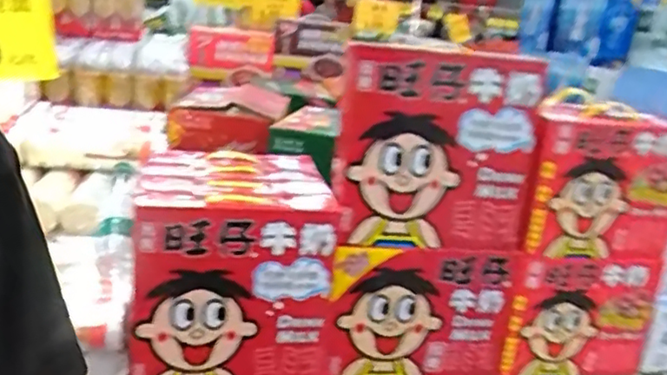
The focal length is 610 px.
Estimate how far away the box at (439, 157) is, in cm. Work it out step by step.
Edge pixels: (336, 145), (536, 145)
Actual size ≈ 26.5 cm
Size in the image = 536 - 336 = 200 px
Depth = focal length * actual size / size in the image = 610 * 26.5 / 200 = 80.8 cm
